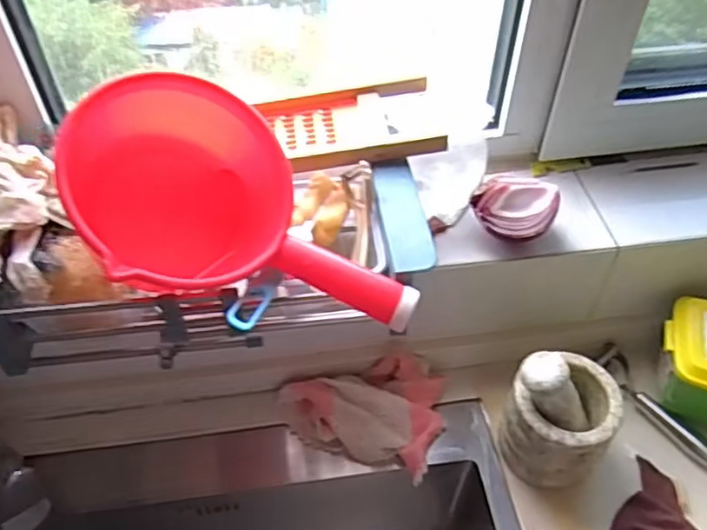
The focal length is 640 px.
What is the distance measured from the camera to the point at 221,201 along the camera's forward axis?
0.572 m

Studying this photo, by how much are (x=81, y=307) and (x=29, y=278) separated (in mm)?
45

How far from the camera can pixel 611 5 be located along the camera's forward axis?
0.611 m

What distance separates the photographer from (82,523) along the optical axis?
2.674ft

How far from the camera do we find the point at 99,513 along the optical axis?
82.8 cm

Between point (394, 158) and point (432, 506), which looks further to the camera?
point (432, 506)

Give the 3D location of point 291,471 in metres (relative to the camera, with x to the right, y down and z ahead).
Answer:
(-0.089, 0.296, 0.923)

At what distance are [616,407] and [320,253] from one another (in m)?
0.333

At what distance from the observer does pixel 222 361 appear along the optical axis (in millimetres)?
749

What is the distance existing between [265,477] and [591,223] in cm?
55.2

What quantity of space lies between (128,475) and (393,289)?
54.7cm

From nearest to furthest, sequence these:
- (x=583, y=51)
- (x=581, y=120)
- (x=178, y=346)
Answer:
1. (x=178, y=346)
2. (x=583, y=51)
3. (x=581, y=120)

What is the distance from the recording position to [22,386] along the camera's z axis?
692 millimetres

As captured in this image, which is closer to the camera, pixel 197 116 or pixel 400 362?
pixel 197 116

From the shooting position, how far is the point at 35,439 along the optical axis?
711 millimetres

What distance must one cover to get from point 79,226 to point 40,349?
0.189m

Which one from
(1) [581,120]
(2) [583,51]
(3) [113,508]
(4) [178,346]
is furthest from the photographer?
(3) [113,508]

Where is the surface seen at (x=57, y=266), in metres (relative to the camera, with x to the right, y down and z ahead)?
(-0.233, 0.001, 0.507)

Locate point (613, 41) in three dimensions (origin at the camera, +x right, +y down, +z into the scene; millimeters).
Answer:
(257, -221, 637)

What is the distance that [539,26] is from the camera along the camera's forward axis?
2.067 feet

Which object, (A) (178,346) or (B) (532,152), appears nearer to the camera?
(A) (178,346)

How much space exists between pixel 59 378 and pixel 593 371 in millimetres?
567

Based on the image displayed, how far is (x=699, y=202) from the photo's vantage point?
700mm
